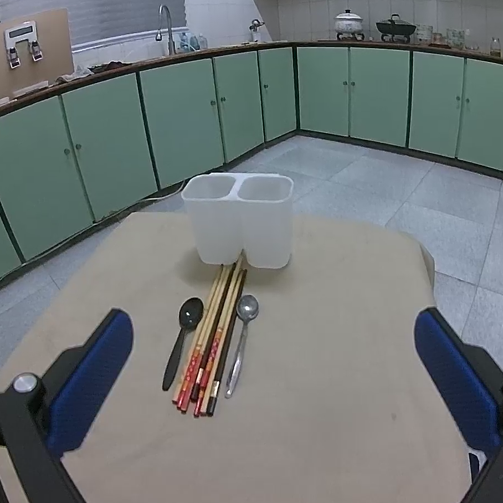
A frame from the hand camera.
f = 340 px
1. Figure out whether the tabletop near (328, 409) or the holder near (240, 226) is nearer the camera.
the tabletop
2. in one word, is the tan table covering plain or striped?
plain
3. I'm curious how wide the holder near (240, 226) is. Answer in cm. Roughly is fine. Spell it out.
fifteen centimetres
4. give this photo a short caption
utensils on a kitchen table
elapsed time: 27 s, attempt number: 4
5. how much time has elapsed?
27 seconds have elapsed.
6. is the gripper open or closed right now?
the gripper is open.
